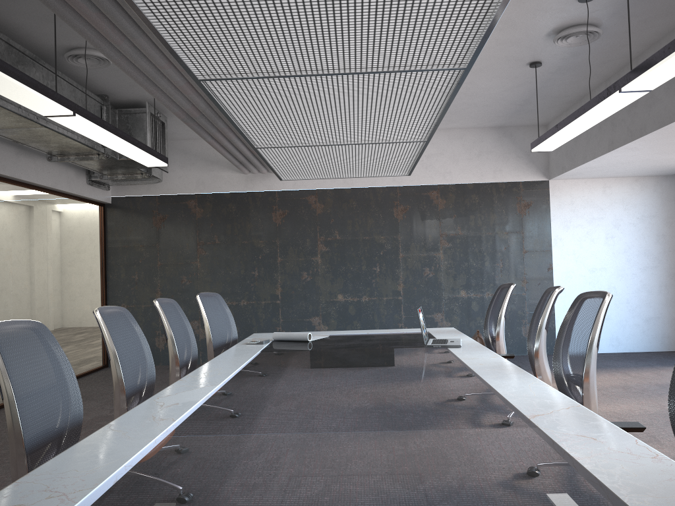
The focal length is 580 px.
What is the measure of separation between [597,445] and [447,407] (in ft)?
2.24

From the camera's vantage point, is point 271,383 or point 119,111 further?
point 119,111

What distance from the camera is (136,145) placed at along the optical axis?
16.9 feet

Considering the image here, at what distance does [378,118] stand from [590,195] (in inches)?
228

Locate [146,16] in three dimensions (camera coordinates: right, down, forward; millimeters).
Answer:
(-709, -878, 2171)

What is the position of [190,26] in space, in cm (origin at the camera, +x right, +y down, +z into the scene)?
(-58, -90, 231)

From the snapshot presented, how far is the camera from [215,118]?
18.2 ft

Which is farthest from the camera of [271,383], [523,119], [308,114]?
[523,119]

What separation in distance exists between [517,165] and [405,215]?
180 cm

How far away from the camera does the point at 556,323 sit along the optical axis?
27.9 feet

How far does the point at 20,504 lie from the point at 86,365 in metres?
7.10

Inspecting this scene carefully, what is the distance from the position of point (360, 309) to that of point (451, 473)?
6952 millimetres

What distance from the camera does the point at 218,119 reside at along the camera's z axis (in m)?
5.63

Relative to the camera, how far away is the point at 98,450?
6.46 ft

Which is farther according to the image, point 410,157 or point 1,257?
point 1,257

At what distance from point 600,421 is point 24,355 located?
2224 mm

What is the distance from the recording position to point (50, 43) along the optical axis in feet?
16.4

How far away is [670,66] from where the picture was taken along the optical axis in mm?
3400

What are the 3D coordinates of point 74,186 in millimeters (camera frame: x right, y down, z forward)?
(-3434, -866, 7641)

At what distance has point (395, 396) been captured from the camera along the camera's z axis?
2660mm

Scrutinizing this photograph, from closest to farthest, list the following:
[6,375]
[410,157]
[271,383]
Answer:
[6,375], [271,383], [410,157]

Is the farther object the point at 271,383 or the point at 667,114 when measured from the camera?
the point at 667,114

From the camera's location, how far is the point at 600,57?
19.0 ft
